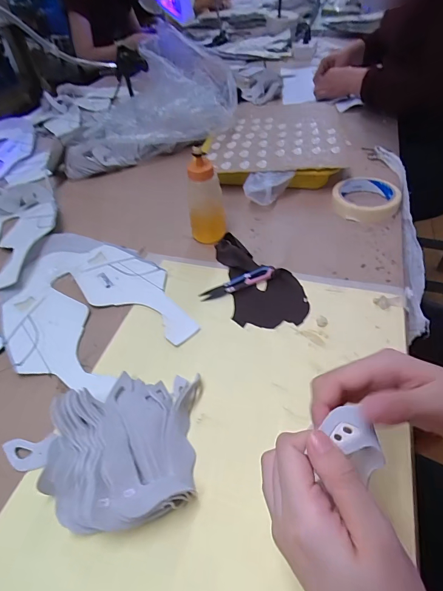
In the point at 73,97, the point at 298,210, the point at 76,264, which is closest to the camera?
the point at 76,264

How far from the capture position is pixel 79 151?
661 millimetres

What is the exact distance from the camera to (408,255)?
67.3 cm

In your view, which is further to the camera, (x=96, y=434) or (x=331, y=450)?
(x=96, y=434)

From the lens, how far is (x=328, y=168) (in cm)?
53.4

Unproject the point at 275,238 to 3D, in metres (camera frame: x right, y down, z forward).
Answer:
(0.078, -0.083, 0.503)

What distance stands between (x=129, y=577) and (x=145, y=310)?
0.256 meters

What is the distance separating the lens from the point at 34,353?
0.391 m

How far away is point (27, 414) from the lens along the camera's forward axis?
13.57 inches

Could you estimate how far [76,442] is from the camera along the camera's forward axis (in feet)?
0.961

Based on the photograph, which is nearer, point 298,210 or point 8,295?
point 8,295

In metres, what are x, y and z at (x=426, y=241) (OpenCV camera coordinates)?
(0.819, -0.216, 1.376)

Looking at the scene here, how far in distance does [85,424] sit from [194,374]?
0.366 feet

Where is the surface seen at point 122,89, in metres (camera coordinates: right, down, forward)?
(-0.290, -0.607, 1.017)

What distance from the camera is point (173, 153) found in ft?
2.361

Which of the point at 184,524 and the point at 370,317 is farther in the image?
the point at 370,317

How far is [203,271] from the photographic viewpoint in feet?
1.530

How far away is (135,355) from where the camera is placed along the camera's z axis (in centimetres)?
38.2

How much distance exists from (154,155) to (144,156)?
1.9 cm

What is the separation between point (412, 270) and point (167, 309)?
51.8 centimetres

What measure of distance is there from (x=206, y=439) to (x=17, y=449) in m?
0.173

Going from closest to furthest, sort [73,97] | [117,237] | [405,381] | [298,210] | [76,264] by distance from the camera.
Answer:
[405,381]
[76,264]
[298,210]
[117,237]
[73,97]

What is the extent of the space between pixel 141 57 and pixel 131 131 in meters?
0.177
